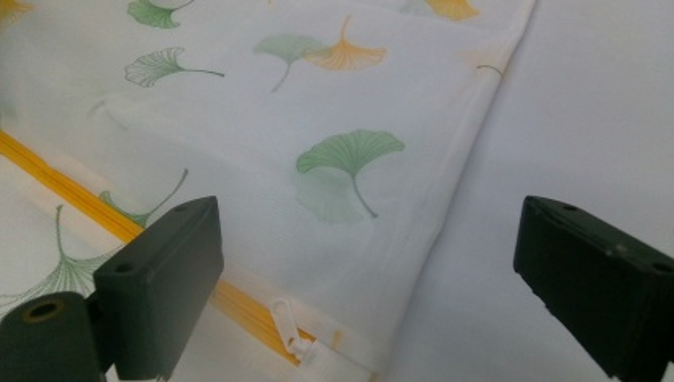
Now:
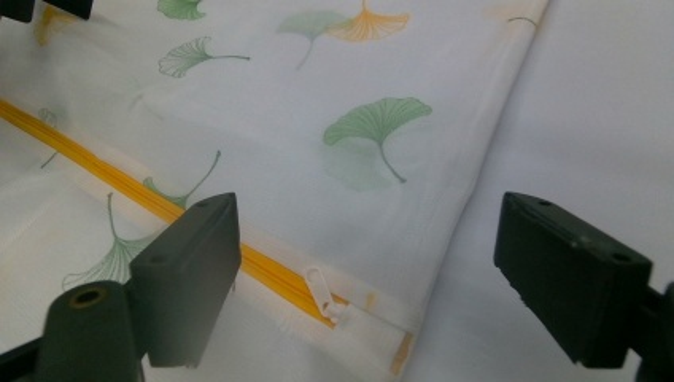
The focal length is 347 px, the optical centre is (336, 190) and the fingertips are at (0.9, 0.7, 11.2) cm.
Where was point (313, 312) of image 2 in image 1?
[277, 347]
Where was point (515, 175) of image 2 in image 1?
[483, 217]
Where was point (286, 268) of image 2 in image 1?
[253, 299]
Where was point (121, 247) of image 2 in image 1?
[68, 266]
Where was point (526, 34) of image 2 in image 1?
[493, 82]
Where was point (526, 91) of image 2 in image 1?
[492, 136]
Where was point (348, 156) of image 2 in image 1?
[321, 186]
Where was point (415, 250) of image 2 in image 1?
[384, 289]
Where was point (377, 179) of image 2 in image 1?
[349, 211]
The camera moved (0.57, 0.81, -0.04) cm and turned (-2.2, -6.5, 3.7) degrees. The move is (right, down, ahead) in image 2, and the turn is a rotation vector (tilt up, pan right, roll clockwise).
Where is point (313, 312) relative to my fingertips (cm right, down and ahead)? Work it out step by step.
In image 1: (277, 347)
Lens distortion: small
With the camera's turn undone = (277, 347) rotated by (2.2, 6.5, -3.7) degrees = (327, 332)
Disparity in y = 332 − 312 = 20 px
Pixels from centre = 332 − 190 = 142 px
Depth = (focal length × move down − pixels from centre × move ahead) ÷ disparity = (347 × 0.81 − 142 × (-0.04)) ÷ 20 = (281.07 − (-5.68)) ÷ 20 = 286.75 ÷ 20 = 14.3 cm
Right of the camera = (x − centre x) × depth ÷ focal length = (313 − 336) × 14.3 ÷ 347 = -0.9 cm
Down from the camera = (y − centre y) × depth ÷ focal length = (312 − 190) × 14.3 ÷ 347 = 5.0 cm
Offset = (right, down, depth) − fingertips = (-0.9, 5.0, 14.3) − (0.9, 0.7, 11.2) = (-1.8, 4.3, 3.1) cm
If I closed now, would that point be between the fingertips? no
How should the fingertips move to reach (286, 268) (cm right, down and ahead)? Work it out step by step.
In image 1: (253, 299)
Lens distortion: small
With the camera's turn undone = (253, 299) rotated by (2.2, 6.5, -3.7) degrees = (301, 286)
Disparity in y = 286 − 268 = 18 px
Pixels from centre = 286 − 190 = 96 px
Depth = (focal length × move down − pixels from centre × move ahead) ÷ disparity = (347 × 0.81 − 96 × (-0.04)) ÷ 18 = (281.07 − (-3.84)) ÷ 18 = 284.91 ÷ 18 = 15.8 cm
Right of the camera = (x − centre x) × depth ÷ focal length = (286 − 336) × 15.8 ÷ 347 = -2.3 cm
Down from the camera = (y − centre y) × depth ÷ focal length = (268 − 190) × 15.8 ÷ 347 = 3.6 cm
Offset = (right, down, depth) − fingertips = (-2.3, 3.6, 15.8) − (0.9, 0.7, 11.2) = (-3.2, 2.9, 4.6) cm
If I closed now, would that point be between the fingertips? no
